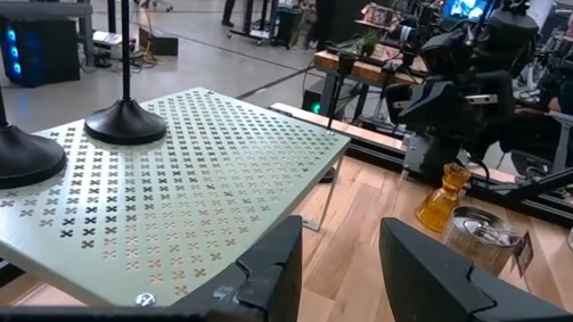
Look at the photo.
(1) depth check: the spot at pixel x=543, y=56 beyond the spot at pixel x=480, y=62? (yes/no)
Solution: yes
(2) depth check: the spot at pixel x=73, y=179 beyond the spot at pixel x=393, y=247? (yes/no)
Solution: yes
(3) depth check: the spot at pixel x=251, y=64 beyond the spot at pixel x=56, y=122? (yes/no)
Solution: yes
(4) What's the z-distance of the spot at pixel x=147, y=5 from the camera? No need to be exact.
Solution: About 515 cm from the camera.
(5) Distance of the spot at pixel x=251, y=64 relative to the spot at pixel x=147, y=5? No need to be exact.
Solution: Estimated: 180 cm.
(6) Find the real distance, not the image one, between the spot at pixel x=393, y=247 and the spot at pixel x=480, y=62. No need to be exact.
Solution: Approximately 50 cm.
